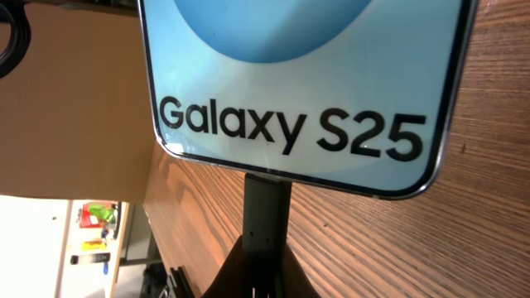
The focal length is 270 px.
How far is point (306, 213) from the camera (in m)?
0.215
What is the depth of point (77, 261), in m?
1.810
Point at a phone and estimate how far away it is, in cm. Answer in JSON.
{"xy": [304, 86], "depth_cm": 5.5}
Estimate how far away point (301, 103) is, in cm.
5.6
